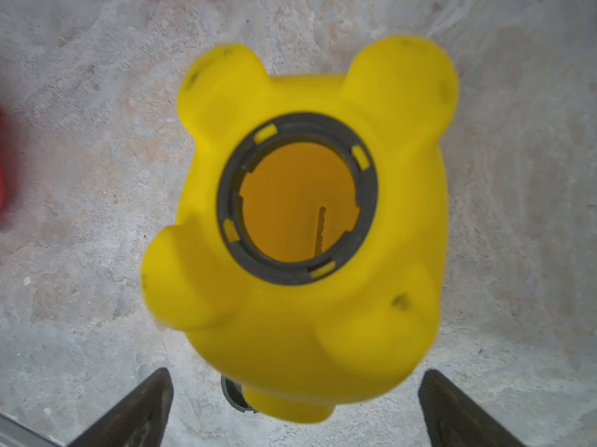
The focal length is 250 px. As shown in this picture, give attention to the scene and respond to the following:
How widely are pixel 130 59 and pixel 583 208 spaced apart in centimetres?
30.0

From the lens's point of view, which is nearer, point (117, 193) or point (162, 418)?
point (162, 418)

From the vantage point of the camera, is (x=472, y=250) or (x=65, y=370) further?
(x=65, y=370)

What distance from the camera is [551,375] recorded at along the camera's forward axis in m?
0.137

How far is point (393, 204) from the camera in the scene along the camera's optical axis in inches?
2.44

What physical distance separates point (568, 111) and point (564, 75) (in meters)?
0.017

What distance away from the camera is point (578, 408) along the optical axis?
0.441ft

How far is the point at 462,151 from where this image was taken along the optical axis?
146 millimetres

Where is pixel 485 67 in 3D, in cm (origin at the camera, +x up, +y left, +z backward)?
(7.9, -10.2, -14.4)

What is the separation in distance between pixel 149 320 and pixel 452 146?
237mm

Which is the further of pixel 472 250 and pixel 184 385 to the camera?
pixel 184 385

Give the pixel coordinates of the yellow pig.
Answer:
(297, 329)

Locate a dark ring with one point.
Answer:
[369, 201]

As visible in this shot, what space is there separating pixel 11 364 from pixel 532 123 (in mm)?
440

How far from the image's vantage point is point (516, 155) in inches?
5.54

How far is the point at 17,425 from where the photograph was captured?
22.5cm

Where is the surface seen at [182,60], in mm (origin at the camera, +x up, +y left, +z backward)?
(107, 82, -183)

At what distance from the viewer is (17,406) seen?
225 mm

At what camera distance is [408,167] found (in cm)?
6.3
